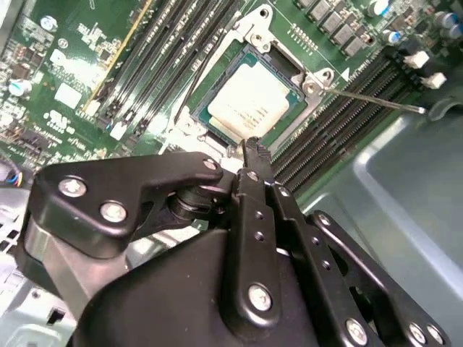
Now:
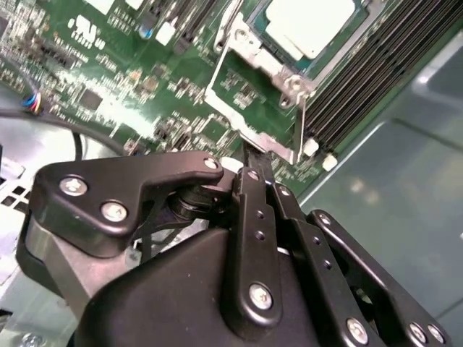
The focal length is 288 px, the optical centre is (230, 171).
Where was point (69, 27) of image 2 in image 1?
[45, 118]
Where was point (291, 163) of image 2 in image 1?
hidden
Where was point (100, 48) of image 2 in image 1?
[71, 133]
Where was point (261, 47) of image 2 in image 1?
[207, 133]
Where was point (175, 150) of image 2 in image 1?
hidden
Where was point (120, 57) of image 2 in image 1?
[88, 139]
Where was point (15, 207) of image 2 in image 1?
[7, 251]
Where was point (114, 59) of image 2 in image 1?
[83, 141]
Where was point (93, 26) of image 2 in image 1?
[64, 117]
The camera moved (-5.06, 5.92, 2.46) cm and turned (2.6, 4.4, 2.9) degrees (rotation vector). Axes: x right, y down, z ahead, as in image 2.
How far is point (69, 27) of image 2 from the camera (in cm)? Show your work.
In image 1: (45, 118)
Lens distortion: small
With the camera's turn undone = (45, 118) rotated by (-2.6, -4.4, -2.9) degrees = (11, 139)
Parallax in y = 139 - 27 = 112 px
Pixels from centre = 139 - 171 = -32 px
Depth = (focal length × move down - pixels from centre × move ahead) / parallax = (288 × 5.92 - (-32) × 2.46) / 112 = (1704.96 - (-78.72)) / 112 = 1783.68 / 112 = 15.9 cm
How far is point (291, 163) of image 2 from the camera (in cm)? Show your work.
In image 1: hidden, so can't triangulate
Estimated depth ≈ 21.3 cm
